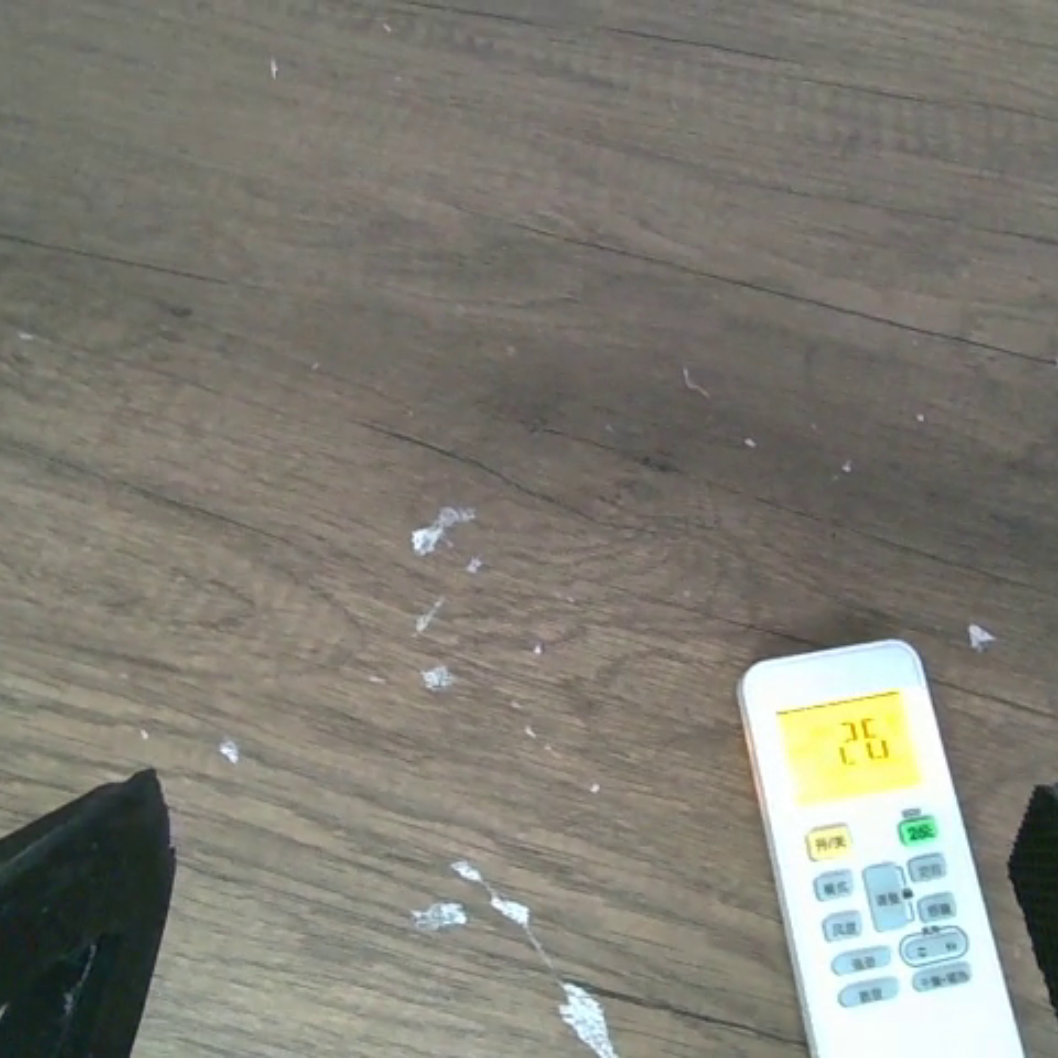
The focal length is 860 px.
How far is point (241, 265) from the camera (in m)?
0.295
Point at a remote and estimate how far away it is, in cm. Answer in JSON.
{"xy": [891, 942], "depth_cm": 23.1}
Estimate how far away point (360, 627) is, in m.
0.263
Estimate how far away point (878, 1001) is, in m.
0.226
